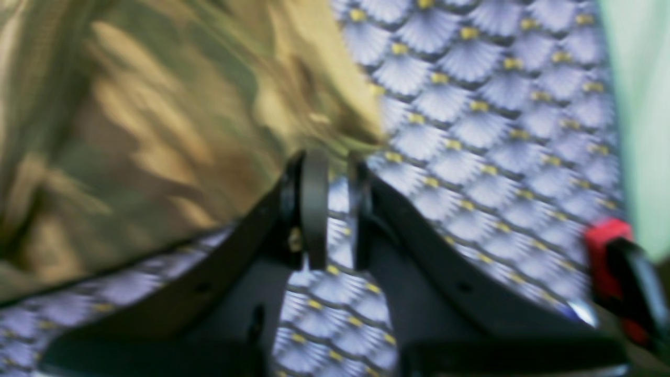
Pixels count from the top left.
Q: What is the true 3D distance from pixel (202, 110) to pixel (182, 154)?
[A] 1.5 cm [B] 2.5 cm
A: B
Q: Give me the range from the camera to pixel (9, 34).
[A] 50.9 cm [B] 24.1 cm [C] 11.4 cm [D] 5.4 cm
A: C
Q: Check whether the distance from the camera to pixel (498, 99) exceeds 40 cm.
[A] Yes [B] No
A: B
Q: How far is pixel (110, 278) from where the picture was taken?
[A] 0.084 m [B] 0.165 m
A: B
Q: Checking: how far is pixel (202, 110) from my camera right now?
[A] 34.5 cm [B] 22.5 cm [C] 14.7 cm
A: C
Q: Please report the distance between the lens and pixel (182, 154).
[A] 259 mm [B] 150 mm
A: B
